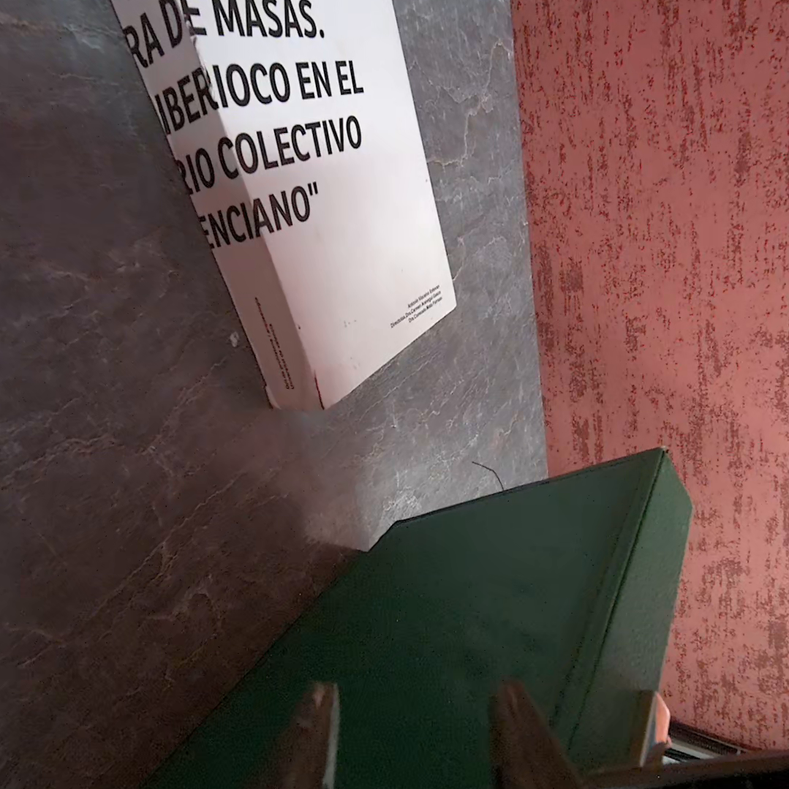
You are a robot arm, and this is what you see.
Is the white book at (274, 79) positioned to the left or right of the gripper in this frame? -> Left.
how far is the white book at (274, 79) off the gripper line vertically in the hand cam
Answer in centimetres. A rough figure will do. Write numbers in words. -> Up: twelve centimetres.
